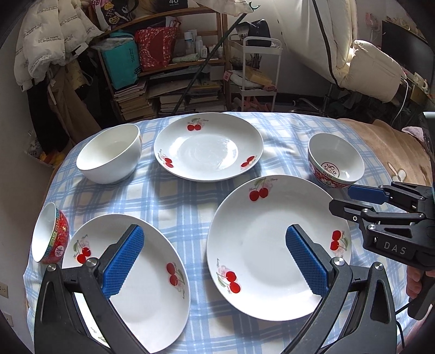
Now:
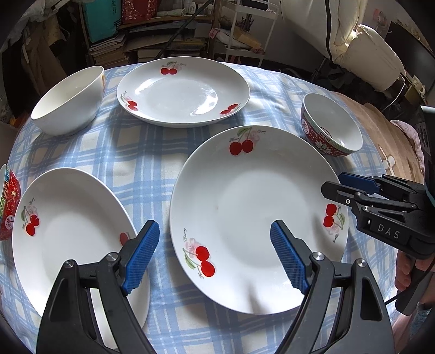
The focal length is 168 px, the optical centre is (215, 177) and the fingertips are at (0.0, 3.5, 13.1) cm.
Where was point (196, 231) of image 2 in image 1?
[226, 260]
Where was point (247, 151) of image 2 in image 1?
[263, 196]
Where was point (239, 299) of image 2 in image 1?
[260, 309]
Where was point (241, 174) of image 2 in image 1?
[260, 215]
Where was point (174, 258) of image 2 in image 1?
[210, 280]
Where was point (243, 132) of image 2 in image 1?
[259, 182]
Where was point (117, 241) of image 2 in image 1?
[164, 270]
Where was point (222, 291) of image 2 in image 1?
[246, 303]
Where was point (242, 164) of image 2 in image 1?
[260, 207]
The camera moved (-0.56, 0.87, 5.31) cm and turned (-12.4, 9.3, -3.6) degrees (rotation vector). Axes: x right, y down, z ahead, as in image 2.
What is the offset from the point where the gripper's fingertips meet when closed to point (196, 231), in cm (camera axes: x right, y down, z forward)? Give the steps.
Match in image 1: (226, 260)
Lens distortion: too large to triangulate
Depth: about 14.5 cm
Right of the camera: about -1.7 cm
Down from the camera: about 4.9 cm
From the fingertips = (right, down, depth) - fingertips = (-1.7, 4.9, 14.5) - (0.0, 3.5, 13.1) = (-1.7, 1.4, 1.4) cm
Between the fingers? maybe
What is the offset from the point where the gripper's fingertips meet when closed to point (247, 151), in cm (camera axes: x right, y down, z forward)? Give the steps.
Match in image 1: (263, 196)
Lens distortion: too large to triangulate
Depth: about 18.3 cm
Right of the camera = (x - centre x) * depth / focal length = (247 - 215) * 18.3 / 168 = 3.5 cm
Down from the camera = (y - centre y) * depth / focal length = (151 - 177) * 18.3 / 168 = -2.8 cm
From the fingertips = (right, down, depth) - fingertips = (3.5, -2.8, 18.3) - (0.0, 3.5, 13.1) = (3.5, -6.3, 5.2) cm
Between the fingers? no
